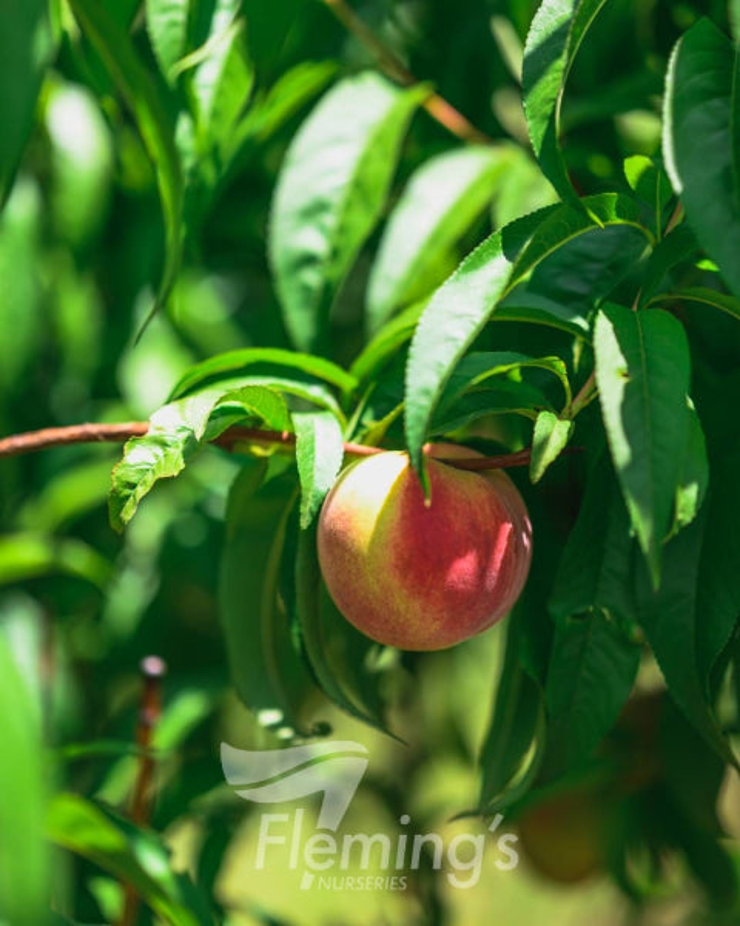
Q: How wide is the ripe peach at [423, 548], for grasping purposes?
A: Around 6.8 cm
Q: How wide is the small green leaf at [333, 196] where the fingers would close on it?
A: Around 4.2 cm
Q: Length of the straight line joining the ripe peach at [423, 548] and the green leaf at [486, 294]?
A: Around 9.4 cm
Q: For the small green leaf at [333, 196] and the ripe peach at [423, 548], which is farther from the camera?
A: The small green leaf
